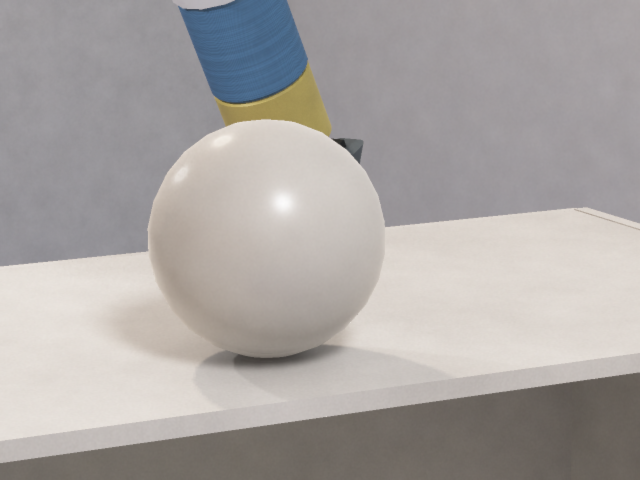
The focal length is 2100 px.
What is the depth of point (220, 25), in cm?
129.1
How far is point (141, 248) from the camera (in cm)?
420.1
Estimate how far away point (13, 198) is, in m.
4.014
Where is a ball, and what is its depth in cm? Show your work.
Location: (266, 238)
Opposite edges: (266, 119), (266, 357)
Size in pixels = 357 - 119 = 238 px
Real size ≈ 6.6 cm
Distance = focal length * real size / size in pixels = 2100 * 6.6 / 238 = 58.2 cm
